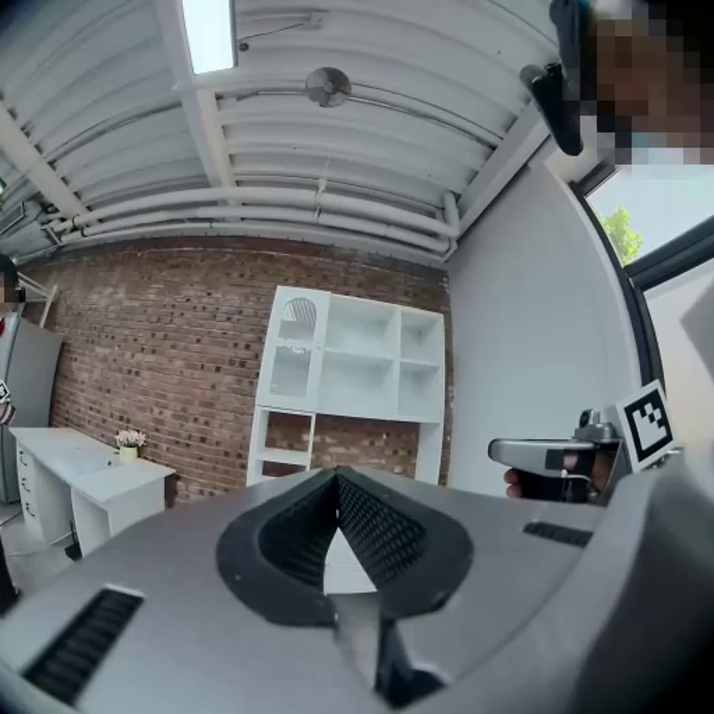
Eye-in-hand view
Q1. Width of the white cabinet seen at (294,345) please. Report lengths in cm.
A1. 28.6 centimetres

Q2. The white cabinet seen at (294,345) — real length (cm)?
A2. 61.6 centimetres

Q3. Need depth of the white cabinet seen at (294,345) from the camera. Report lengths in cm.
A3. 103.2 centimetres

